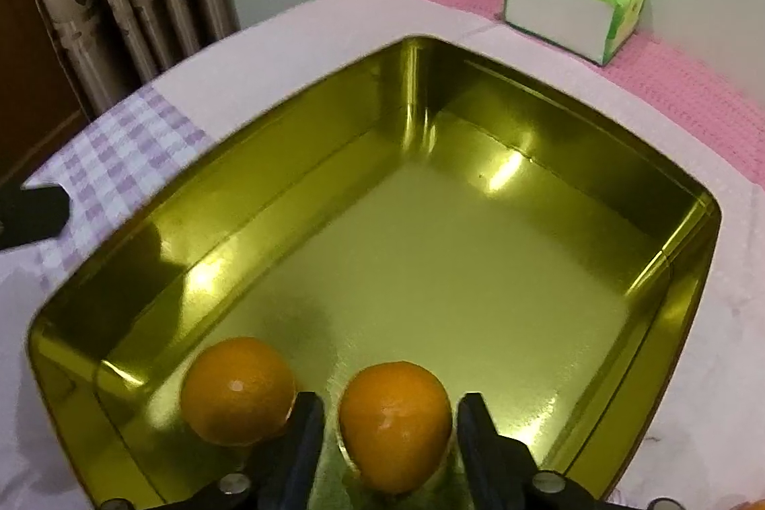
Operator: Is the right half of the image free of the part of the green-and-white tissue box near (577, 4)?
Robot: No.
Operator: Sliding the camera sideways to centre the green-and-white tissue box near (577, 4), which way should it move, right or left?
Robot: Right.
